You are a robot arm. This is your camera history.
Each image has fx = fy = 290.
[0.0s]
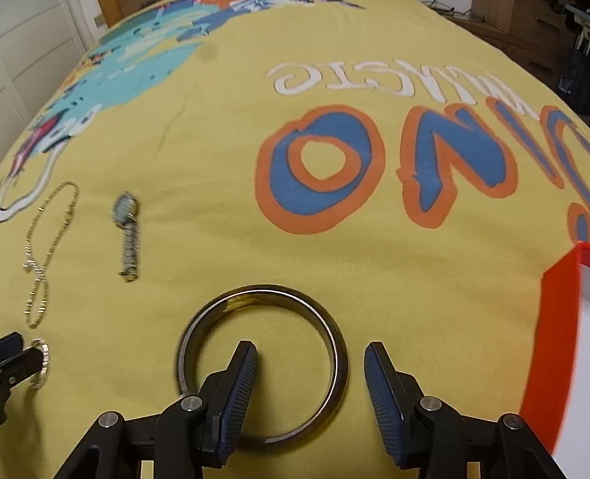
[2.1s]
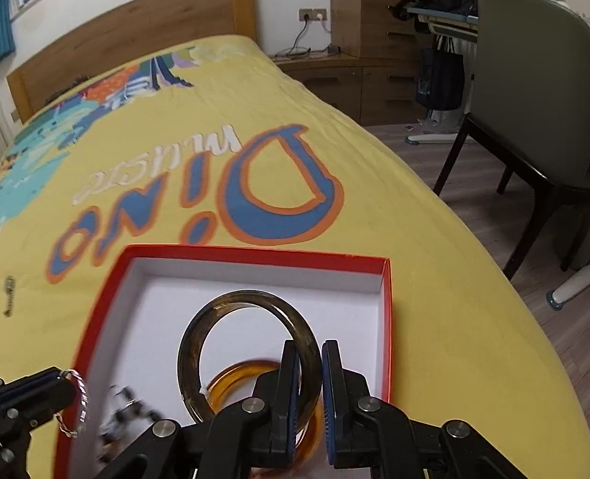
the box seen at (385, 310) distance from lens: 164 millimetres
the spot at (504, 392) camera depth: 140 millimetres
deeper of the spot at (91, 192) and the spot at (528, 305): the spot at (528, 305)
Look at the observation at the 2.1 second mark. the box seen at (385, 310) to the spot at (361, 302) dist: 29 millimetres
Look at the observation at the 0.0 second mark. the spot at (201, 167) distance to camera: 191 millimetres
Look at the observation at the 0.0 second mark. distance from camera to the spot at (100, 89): 423 millimetres
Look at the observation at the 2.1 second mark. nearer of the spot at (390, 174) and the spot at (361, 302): the spot at (361, 302)
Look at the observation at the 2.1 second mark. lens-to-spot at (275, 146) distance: 366 millimetres
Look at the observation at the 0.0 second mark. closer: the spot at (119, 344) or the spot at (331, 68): the spot at (119, 344)
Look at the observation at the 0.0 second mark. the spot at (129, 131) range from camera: 253 millimetres
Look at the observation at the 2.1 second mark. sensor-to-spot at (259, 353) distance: 178 millimetres
